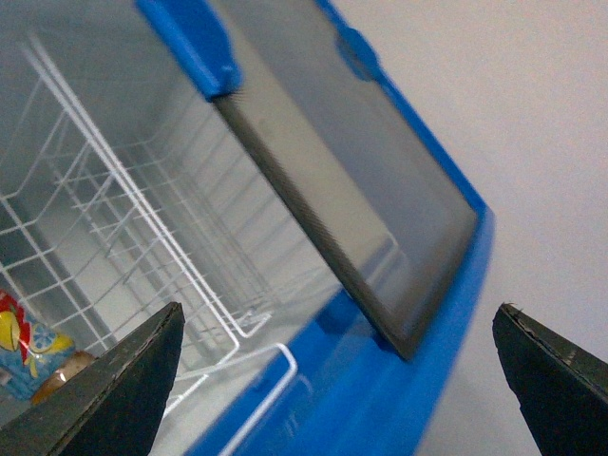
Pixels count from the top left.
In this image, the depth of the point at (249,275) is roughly 618 mm.
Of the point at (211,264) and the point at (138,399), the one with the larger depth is the point at (211,264).
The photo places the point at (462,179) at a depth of 459 mm.
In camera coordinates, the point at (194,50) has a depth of 228 mm.
